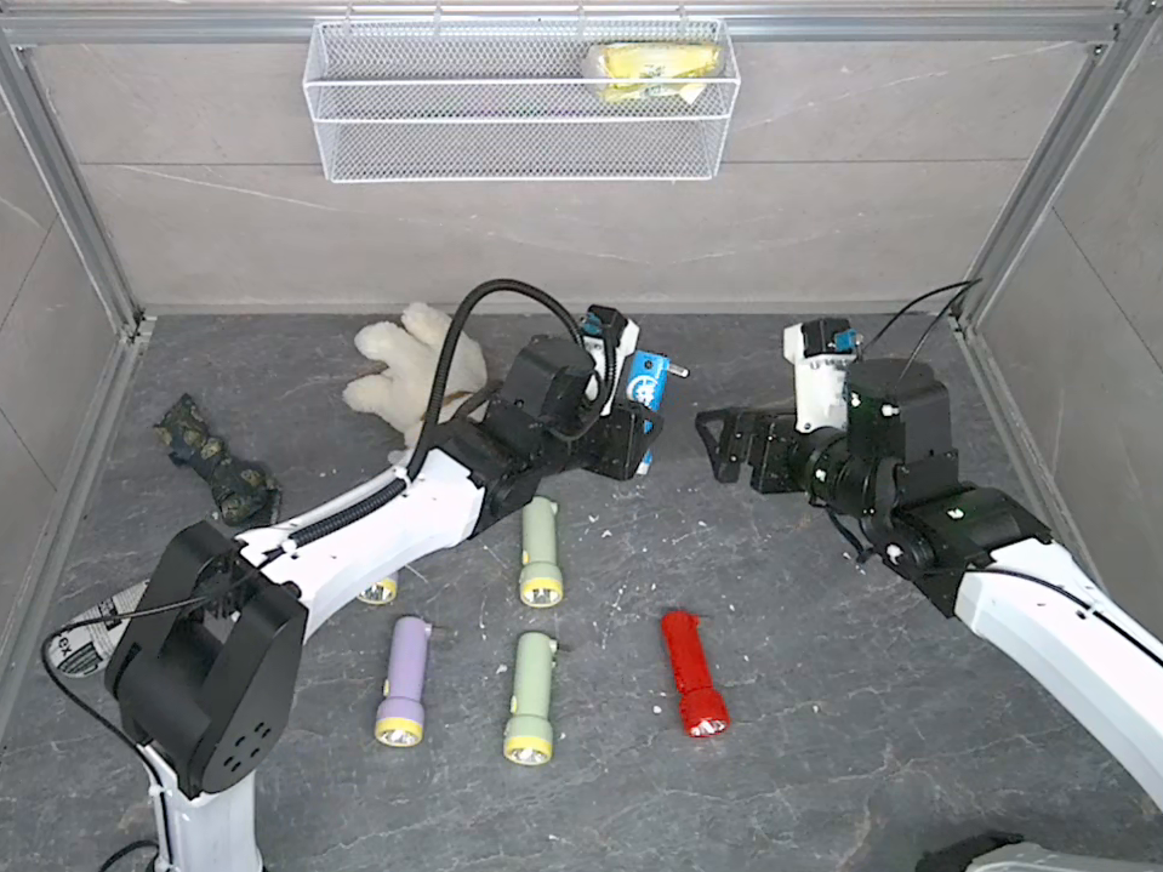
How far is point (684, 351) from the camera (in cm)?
119.5
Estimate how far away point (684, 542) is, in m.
1.003
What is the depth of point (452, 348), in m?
0.674
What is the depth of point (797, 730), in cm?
87.2
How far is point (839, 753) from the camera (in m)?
0.857
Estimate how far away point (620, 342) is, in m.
0.786
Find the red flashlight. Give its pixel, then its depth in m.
(703, 706), 0.850 m
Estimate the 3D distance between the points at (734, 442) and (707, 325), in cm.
52.0
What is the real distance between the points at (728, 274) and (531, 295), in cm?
56.9
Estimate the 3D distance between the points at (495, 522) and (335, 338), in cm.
60.4
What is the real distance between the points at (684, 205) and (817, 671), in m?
0.577
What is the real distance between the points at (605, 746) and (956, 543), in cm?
43.1
